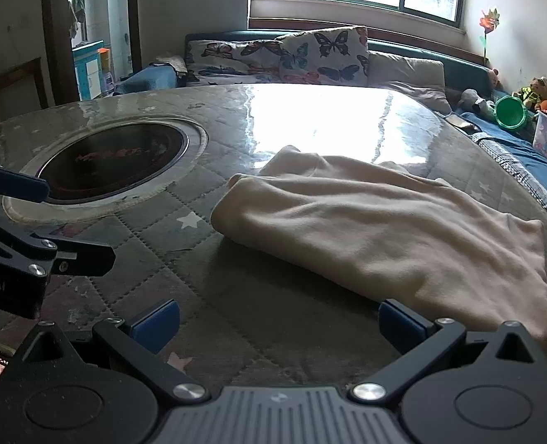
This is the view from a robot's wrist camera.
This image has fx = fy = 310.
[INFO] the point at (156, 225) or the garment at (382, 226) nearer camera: The garment at (382, 226)
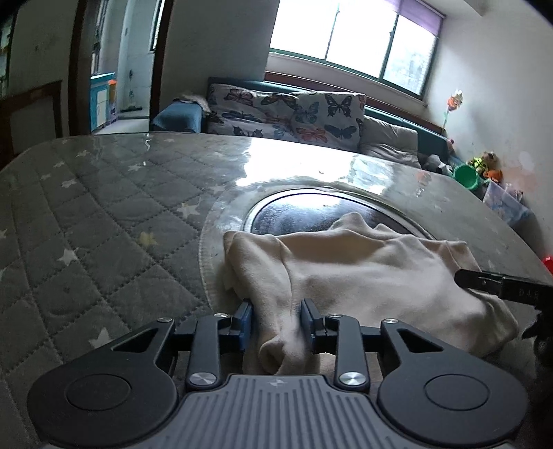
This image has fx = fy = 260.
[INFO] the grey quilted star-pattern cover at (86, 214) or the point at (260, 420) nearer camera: The point at (260, 420)
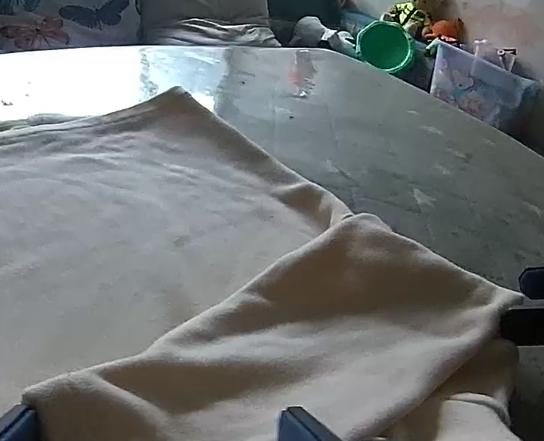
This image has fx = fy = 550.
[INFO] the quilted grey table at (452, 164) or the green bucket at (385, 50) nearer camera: The quilted grey table
